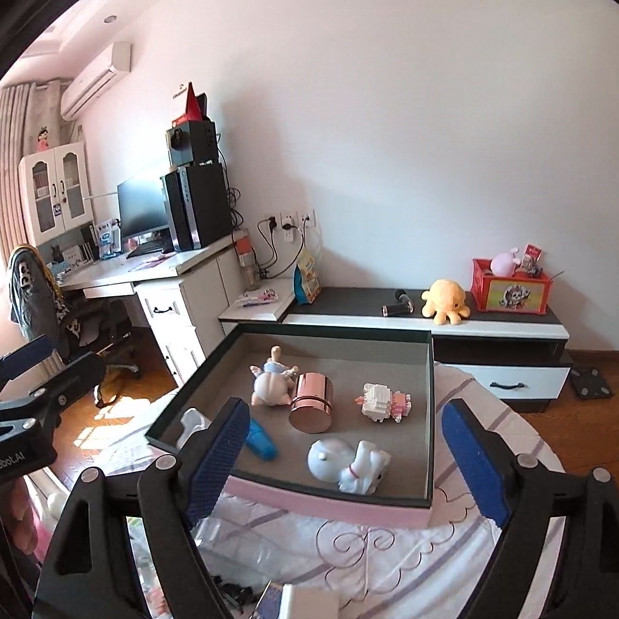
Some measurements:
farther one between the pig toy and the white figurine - the pig toy
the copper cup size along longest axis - 69 mm
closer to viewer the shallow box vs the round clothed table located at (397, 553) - the round clothed table
